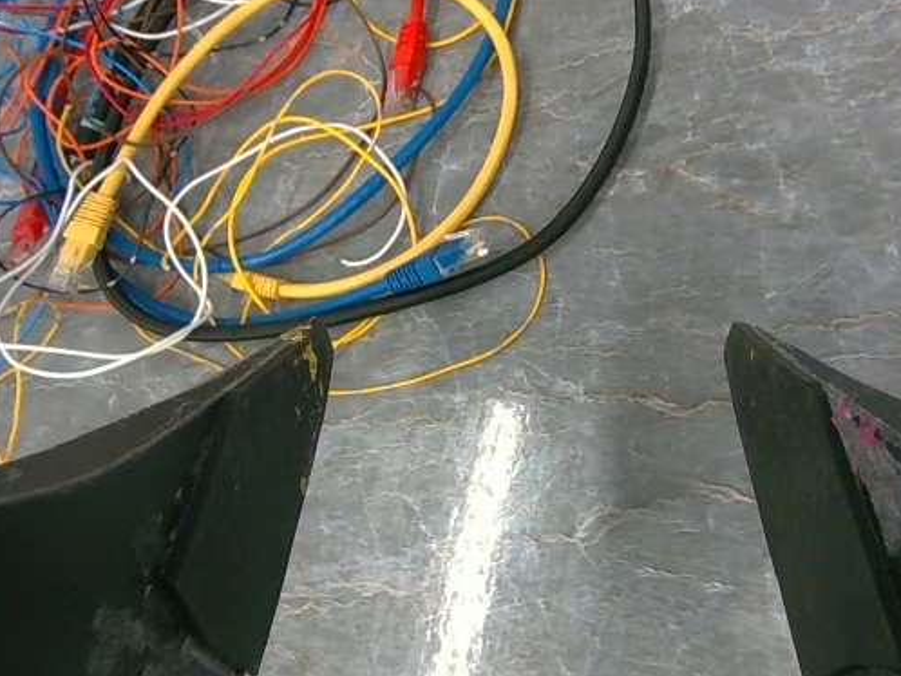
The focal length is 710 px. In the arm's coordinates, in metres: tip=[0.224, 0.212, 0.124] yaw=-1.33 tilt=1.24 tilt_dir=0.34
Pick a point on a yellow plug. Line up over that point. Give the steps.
Yellow plug: pixel (84, 235)
Going straight down, the gripper lands at: (620, 411)
Error right in the image ≈ -0.217 m
Error up in the image ≈ 0.078 m
Image right, in the arm's axes = (cos(yaw), sin(yaw)) = (cos(-1.33), sin(-1.33)) = (0.238, -0.971)
Image up, in the arm's axes = (-sin(yaw), cos(yaw)) = (0.971, 0.238)
Move = error right × image right + error up × image up = -0.217 × (0.238, -0.971) + 0.078 × (0.971, 0.238) = (0.024, 0.229) m
Goal = tip + move = (0.224, 0.212) + (0.024, 0.229) = (0.248, 0.441) m
Distance to move = √(0.024² + 0.229²) = 0.230 m
Lined up already (within 0.02 m)? 0.230 ≥ 0.02, so no
